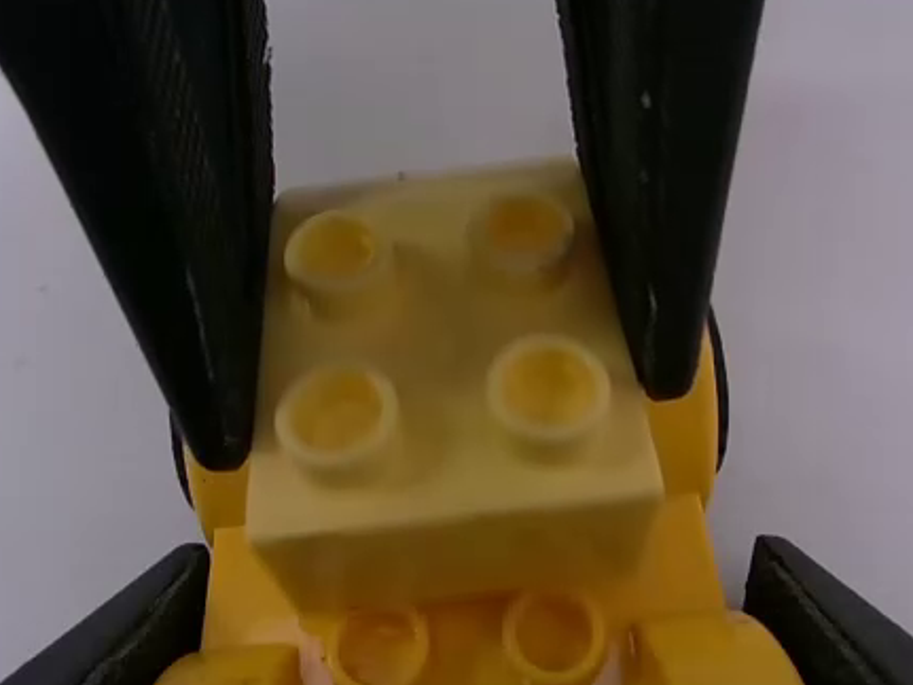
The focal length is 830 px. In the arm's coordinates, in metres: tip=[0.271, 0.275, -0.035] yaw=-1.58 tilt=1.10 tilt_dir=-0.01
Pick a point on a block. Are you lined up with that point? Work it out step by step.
Block: at (450, 446)
Spot straight below the gripper: (485, 590)
Error right in the image ≈ -0.003 m
Error up in the image ≈ 0.002 m
Image right, in the arm's axes = (cos(yaw), sin(yaw)) = (cos(-1.58), sin(-1.58)) = (-0.009, -1.000)
Image up, in the arm's axes = (-sin(yaw), cos(yaw)) = (1.000, -0.009)
Move = error right × image right + error up × image up = -0.003 × (-0.009, -1.000) + 0.002 × (1.000, -0.009) = (0.002, 0.003) m
Target = tip + move = (0.271, 0.275) + (0.002, 0.003) = (0.273, 0.278) m
Distance to move = √(0.002² + 0.003²) = 0.004 m
Lined up (within 0.02 m)? 0.004 < 0.02, so yes
